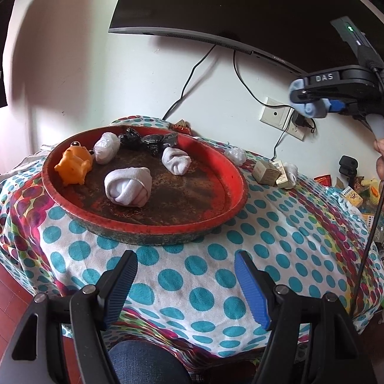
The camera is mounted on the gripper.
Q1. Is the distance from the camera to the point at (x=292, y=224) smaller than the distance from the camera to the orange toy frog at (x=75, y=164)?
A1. Nope.

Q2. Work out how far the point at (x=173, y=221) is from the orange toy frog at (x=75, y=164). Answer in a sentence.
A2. The point at (x=173, y=221) and the orange toy frog at (x=75, y=164) sit about 15.4 centimetres from each other.

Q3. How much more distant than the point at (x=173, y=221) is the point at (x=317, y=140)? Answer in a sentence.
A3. The point at (x=317, y=140) is farther from the camera than the point at (x=173, y=221) by 29.4 centimetres.

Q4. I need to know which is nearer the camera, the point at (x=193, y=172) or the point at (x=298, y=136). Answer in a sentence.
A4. Of the point at (x=193, y=172) and the point at (x=298, y=136), the one in front from the camera's view is the point at (x=193, y=172).

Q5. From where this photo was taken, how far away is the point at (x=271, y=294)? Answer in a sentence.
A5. The distance from the camera to the point at (x=271, y=294) is 6.9 centimetres.

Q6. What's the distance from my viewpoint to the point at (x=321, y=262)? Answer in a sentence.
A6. The point at (x=321, y=262) lies at roughly 22.6 centimetres from the camera.

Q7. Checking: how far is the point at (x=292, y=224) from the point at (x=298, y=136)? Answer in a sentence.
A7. The point at (x=292, y=224) and the point at (x=298, y=136) sit about 38.7 centimetres from each other.

